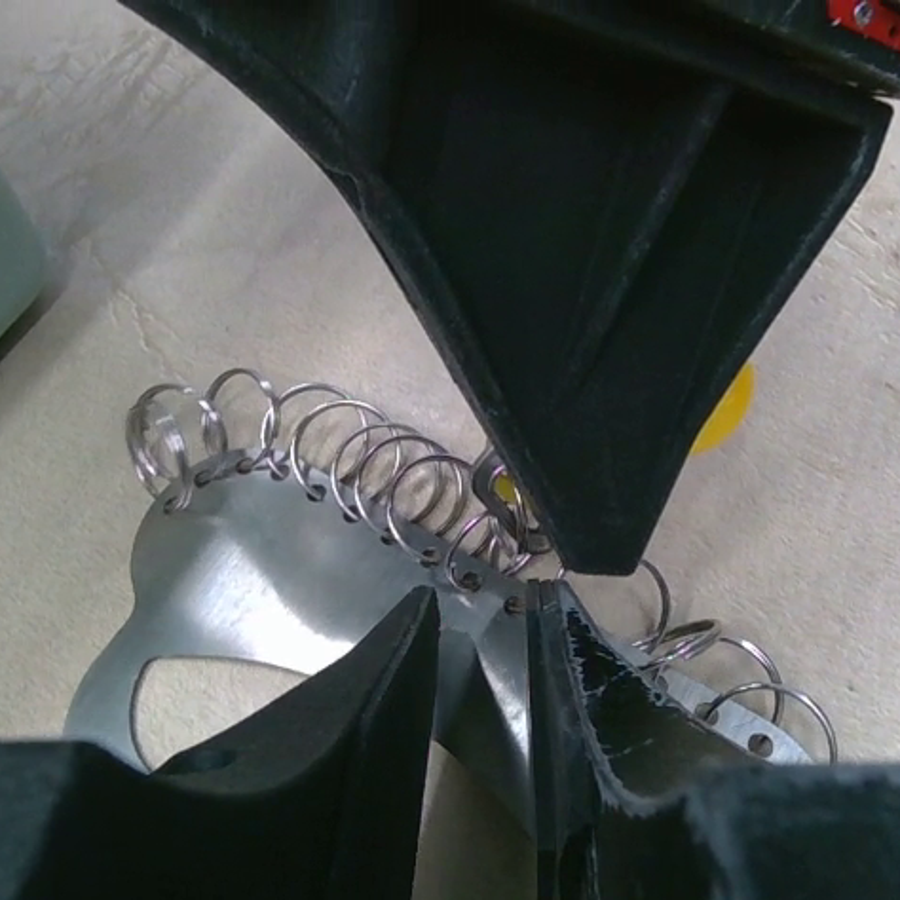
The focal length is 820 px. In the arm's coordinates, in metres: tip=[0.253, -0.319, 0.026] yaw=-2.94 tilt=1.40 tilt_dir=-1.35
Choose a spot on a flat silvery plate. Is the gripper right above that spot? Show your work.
Flat silvery plate: at (230, 572)
Where the gripper would land: (500, 622)
Gap right in the picture ≈ -0.057 m
Gap up in the picture ≈ 0.013 m
Picture right, in the arm's axes = (cos(yaw), sin(yaw)) = (cos(-2.94), sin(-2.94)) = (-0.980, -0.200)
Picture up, in the arm's axes = (-sin(yaw), cos(yaw)) = (0.200, -0.980)
Move = gap right × picture right + gap up × picture up = -0.057 × (-0.980, -0.200) + 0.013 × (0.200, -0.980) = (0.058, -0.001) m
Goal = tip + move = (0.253, -0.319) + (0.058, -0.001) = (0.311, -0.320) m
Distance to move = √(0.058² + (-0.001)²) = 0.058 m
Lined up (within 0.02 m)? 0.058 ≥ 0.02, so no
